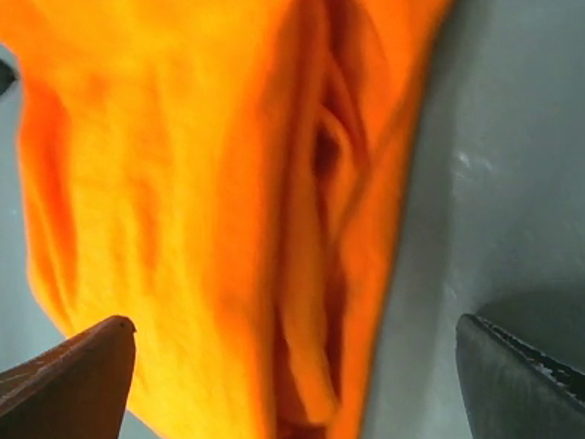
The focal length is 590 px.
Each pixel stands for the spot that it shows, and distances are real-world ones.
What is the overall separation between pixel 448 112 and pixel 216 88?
0.188ft

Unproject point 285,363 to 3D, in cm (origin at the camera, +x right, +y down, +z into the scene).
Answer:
(-0.2, 4.2, 16.6)

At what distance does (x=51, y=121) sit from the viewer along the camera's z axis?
22.3 centimetres

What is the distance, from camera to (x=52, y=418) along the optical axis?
0.099 m

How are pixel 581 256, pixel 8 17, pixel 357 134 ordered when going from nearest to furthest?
1. pixel 581 256
2. pixel 357 134
3. pixel 8 17

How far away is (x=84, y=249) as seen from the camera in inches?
8.34

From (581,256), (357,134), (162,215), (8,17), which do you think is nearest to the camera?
(581,256)

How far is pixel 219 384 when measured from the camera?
0.167 meters

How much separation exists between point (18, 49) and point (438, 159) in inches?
6.21

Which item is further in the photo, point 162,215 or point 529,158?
point 162,215

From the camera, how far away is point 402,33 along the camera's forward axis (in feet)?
0.424

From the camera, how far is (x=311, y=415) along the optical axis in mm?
176

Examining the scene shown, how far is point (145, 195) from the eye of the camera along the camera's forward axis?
181 millimetres

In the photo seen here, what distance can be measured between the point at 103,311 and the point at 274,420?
0.268ft

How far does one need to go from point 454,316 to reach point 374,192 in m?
0.039

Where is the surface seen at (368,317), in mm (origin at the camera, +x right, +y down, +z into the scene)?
(22, 28, 167)

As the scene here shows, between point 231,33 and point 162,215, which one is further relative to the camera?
point 162,215

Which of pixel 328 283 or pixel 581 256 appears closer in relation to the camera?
pixel 581 256

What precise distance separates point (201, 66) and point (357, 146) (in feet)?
0.149

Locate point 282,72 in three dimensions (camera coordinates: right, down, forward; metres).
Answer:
(-0.002, -0.033, 0.135)

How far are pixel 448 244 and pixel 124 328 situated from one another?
0.272ft

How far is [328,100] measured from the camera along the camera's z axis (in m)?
0.145

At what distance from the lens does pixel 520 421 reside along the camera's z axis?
104 millimetres
